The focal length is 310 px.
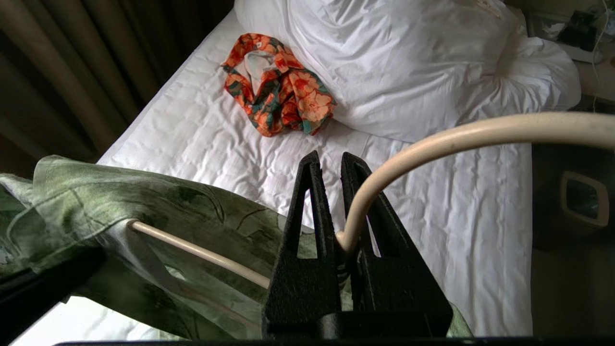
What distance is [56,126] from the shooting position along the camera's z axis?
4.902ft

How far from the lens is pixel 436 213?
811 millimetres

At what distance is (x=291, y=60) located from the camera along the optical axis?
0.941 metres

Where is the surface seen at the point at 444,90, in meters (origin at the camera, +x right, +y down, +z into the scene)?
(0.363, -0.224, 0.819)

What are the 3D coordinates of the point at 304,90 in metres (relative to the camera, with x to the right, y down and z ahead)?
(-0.011, -0.242, 0.888)

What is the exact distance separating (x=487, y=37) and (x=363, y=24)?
14.05 inches

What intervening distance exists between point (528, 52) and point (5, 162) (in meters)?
2.150

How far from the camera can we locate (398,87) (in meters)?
0.830

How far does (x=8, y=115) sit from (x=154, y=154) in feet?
3.175

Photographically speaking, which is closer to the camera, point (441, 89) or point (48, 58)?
point (441, 89)

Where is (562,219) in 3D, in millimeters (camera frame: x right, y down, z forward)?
(997, 177, 1194)

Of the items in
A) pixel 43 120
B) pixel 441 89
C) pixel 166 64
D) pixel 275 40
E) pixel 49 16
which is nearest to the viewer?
pixel 441 89

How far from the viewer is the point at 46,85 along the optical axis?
1397 mm

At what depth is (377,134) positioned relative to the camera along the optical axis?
93.1 cm

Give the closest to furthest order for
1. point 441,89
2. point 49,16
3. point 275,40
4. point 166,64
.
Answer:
point 441,89
point 275,40
point 49,16
point 166,64

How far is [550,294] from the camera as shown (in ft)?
4.330

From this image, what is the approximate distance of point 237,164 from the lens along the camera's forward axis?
87.4 cm

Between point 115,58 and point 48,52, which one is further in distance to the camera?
point 115,58

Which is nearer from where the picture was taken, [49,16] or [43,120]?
[49,16]

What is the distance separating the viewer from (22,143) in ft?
4.520

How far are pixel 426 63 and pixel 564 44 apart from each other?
974 millimetres

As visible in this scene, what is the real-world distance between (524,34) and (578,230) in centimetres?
77.8

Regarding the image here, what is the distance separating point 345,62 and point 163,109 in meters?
0.577
